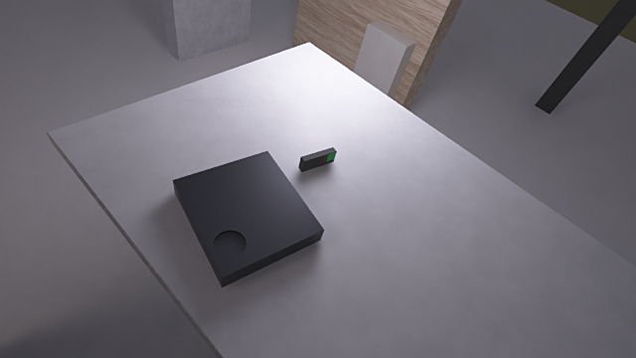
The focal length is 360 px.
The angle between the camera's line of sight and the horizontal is 48°.
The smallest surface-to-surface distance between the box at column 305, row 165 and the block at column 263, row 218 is 5 centimeters.
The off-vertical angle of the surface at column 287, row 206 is 90°.
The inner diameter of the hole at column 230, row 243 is 5 centimeters.
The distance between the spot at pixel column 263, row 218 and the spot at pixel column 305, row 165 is 16 centimeters.
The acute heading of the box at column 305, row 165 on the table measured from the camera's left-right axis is 32°.
